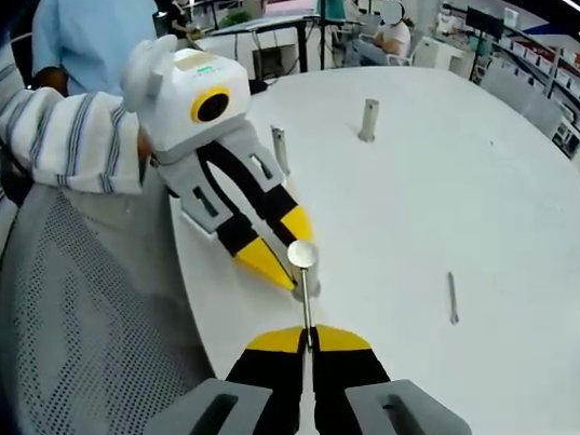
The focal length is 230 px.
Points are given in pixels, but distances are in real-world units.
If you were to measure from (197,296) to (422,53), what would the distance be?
142.06 inches

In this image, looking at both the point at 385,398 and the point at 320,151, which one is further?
the point at 320,151

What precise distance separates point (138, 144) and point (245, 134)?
0.093 metres

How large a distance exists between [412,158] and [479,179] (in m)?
0.119

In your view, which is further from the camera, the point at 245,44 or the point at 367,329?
the point at 245,44

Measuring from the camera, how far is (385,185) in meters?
0.259

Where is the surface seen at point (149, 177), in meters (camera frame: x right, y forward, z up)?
(-0.202, 0.280, 0.059)

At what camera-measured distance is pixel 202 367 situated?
168 millimetres

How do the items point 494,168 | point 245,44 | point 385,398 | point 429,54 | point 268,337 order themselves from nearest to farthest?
point 385,398
point 268,337
point 494,168
point 245,44
point 429,54

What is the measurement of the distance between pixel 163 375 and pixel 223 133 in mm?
211

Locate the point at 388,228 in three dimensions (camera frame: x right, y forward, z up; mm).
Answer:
(101, 220, -11)

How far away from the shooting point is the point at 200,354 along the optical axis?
0.176 metres

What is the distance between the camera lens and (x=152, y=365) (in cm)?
14.3

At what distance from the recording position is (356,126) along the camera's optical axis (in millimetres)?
348

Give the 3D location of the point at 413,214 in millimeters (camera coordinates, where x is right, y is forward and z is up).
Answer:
(137, 228, 5)

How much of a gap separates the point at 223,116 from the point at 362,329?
19.1 cm

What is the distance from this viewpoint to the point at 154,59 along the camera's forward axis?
0.092 meters

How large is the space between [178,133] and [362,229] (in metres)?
0.185

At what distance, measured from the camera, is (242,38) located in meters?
1.436

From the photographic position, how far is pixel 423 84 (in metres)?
0.519

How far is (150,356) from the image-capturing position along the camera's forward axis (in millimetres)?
148

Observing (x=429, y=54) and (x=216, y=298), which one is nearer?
(x=216, y=298)

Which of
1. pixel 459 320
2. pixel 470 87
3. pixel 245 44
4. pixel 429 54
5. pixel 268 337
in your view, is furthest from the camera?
pixel 429 54
